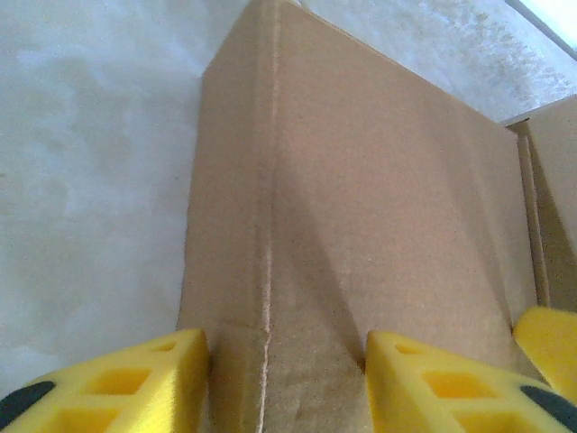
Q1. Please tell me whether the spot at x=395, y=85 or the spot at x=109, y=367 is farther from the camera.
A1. the spot at x=395, y=85

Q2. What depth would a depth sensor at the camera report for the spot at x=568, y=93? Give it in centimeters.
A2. 40 centimeters

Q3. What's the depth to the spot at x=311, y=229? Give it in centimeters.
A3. 9 centimeters

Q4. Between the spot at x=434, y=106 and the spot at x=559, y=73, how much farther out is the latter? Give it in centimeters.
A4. 25 centimeters

